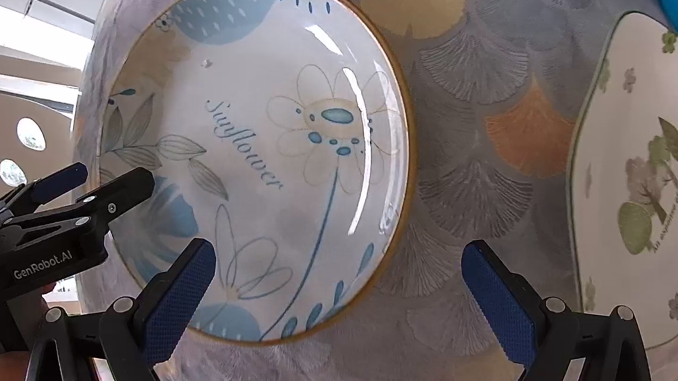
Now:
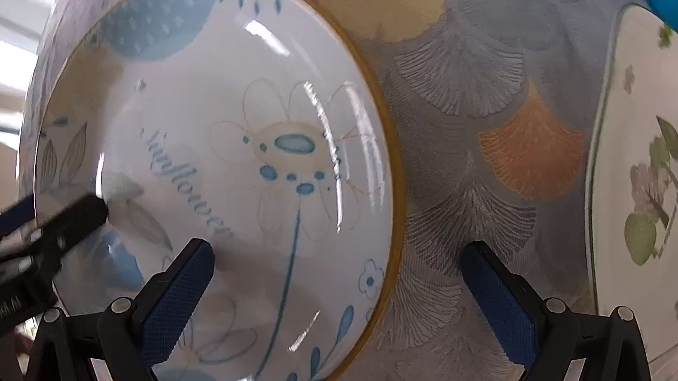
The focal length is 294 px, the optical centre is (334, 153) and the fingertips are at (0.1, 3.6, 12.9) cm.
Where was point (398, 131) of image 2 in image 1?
[418, 110]
